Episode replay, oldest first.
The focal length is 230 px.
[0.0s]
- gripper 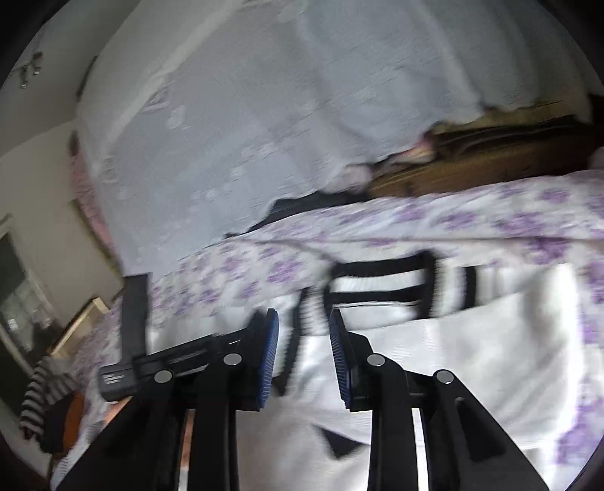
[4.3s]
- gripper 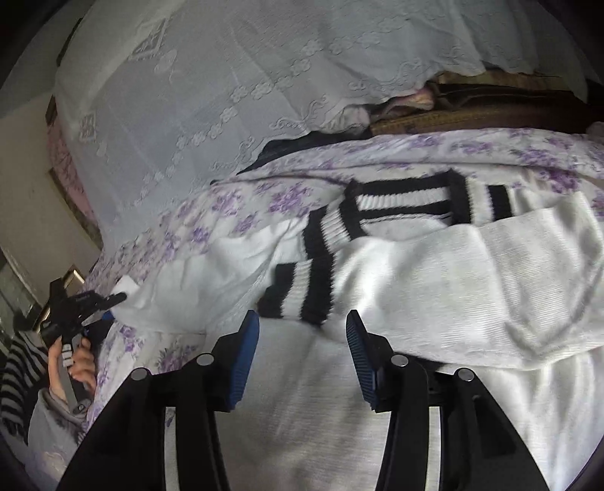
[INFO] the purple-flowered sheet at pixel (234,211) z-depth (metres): 0.396
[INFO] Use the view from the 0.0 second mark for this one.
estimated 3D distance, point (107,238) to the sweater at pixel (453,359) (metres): 1.821
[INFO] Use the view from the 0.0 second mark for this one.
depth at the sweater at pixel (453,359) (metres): 0.137
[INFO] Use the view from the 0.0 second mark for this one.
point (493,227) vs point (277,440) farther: point (493,227)
